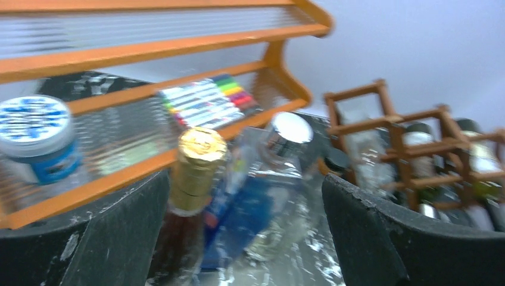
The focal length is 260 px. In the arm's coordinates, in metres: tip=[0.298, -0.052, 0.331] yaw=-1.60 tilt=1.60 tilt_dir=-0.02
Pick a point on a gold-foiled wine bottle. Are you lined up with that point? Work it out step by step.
Gold-foiled wine bottle: pixel (177, 255)
Spot straight below the gripper: (194, 263)
Error right in the picture ≈ -0.020 m
Error up in the picture ≈ -0.003 m
Picture right, in the arm's axes = (cos(yaw), sin(yaw)) = (cos(-1.60), sin(-1.60)) = (-0.029, -1.000)
Picture up, in the arm's axes = (-sin(yaw), cos(yaw)) = (1.000, -0.029)
Move = error right × picture right + error up × picture up = -0.020 × (-0.029, -1.000) + (-0.003) × (1.000, -0.029) = (-0.002, 0.020) m
New position = tip + move = (0.298, -0.052) + (-0.002, 0.020) = (0.296, -0.032) m
Distance to move = √((-0.002)² + 0.020²) = 0.02010 m
Lined up (within 0.02 m)? 0.02010 ≥ 0.02, so no
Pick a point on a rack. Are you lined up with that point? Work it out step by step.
Rack: pixel (297, 19)
Spot straight below the gripper: (194, 263)
Error right in the picture ≈ 0.097 m
Error up in the picture ≈ 0.350 m
Picture right, in the arm's axes = (cos(yaw), sin(yaw)) = (cos(-1.60), sin(-1.60)) = (-0.029, -1.000)
Picture up, in the arm's axes = (-sin(yaw), cos(yaw)) = (1.000, -0.029)
Move = error right × picture right + error up × picture up = 0.097 × (-0.029, -1.000) + 0.350 × (1.000, -0.029) = (0.347, -0.107) m
New position = tip + move = (0.298, -0.052) + (0.347, -0.107) = (0.645, -0.159) m
Distance to move = √(0.347² + (-0.107)²) = 0.363 m
Lined up (within 0.02 m)? 0.363 ≥ 0.02, so no
